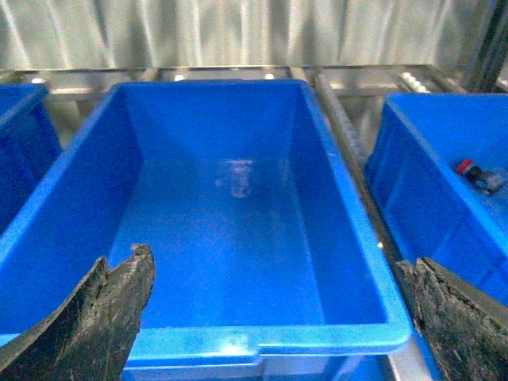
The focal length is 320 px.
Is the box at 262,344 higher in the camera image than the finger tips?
No.
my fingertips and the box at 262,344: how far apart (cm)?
15 centimeters.
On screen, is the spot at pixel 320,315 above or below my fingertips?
Below.
